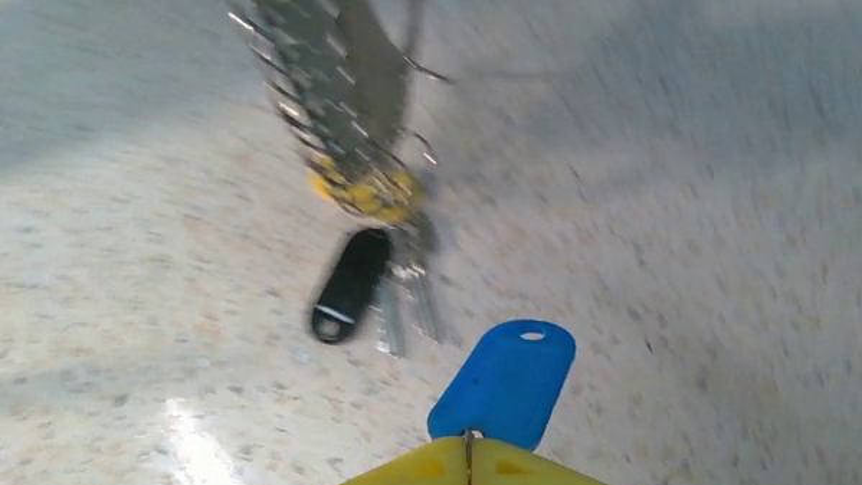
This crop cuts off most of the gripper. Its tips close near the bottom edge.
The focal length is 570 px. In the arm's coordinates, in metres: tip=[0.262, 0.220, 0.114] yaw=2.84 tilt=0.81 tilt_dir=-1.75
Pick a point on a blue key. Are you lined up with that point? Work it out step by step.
Blue key: at (502, 380)
Going straight down, the gripper lands at: (509, 464)
Offset right in the picture ≈ 0.004 m
Offset up in the picture ≈ 0.016 m
Picture right, in the arm's axes = (cos(yaw), sin(yaw)) = (cos(2.84), sin(2.84)) = (-0.955, 0.297)
Picture up, in the arm's axes = (-sin(yaw), cos(yaw)) = (-0.297, -0.955)
Move = offset right × picture right + offset up × picture up = 0.004 × (-0.955, 0.297) + 0.016 × (-0.297, -0.955) = (-0.009, -0.014) m
Goal = tip + move = (0.262, 0.220) + (-0.009, -0.014) = (0.253, 0.206) m
Distance to move = √((-0.009)² + (-0.014)²) = 0.017 m
Lined up (within 0.02 m)? 0.017 < 0.02, so yes
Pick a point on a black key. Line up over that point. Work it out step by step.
Black key: at (350, 285)
Going straight down, the gripper lands at: (509, 464)
Offset right in the picture ≈ -0.059 m
Offset up in the picture ≈ 0.064 m
Picture right, in the arm's axes = (cos(yaw), sin(yaw)) = (cos(2.84), sin(2.84)) = (-0.955, 0.297)
Picture up, in the arm's axes = (-sin(yaw), cos(yaw)) = (-0.297, -0.955)
Move = offset right × picture right + offset up × picture up = -0.059 × (-0.955, 0.297) + 0.064 × (-0.297, -0.955) = (0.037, -0.079) m
Goal = tip + move = (0.262, 0.220) + (0.037, -0.079) = (0.299, 0.141) m
Distance to move = √(0.037² + (-0.079)²) = 0.087 m
Lined up before moving (within 0.02 m)? 0.087 ≥ 0.02, so no
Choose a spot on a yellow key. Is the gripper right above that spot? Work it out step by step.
Yellow key: at (360, 189)
Going straight down, the gripper lands at: (509, 464)
Offset right in the picture ≈ -0.047 m
Offset up in the picture ≈ 0.091 m
Picture right, in the arm's axes = (cos(yaw), sin(yaw)) = (cos(2.84), sin(2.84)) = (-0.955, 0.297)
Picture up, in the arm's axes = (-sin(yaw), cos(yaw)) = (-0.297, -0.955)
Move = offset right × picture right + offset up × picture up = -0.047 × (-0.955, 0.297) + 0.091 × (-0.297, -0.955) = (0.018, -0.101) m
Goal = tip + move = (0.262, 0.220) + (0.018, -0.101) = (0.280, 0.119) m
Distance to move = √(0.018² + (-0.101)²) = 0.103 m
Lined up (within 0.02 m)? 0.103 ≥ 0.02, so no
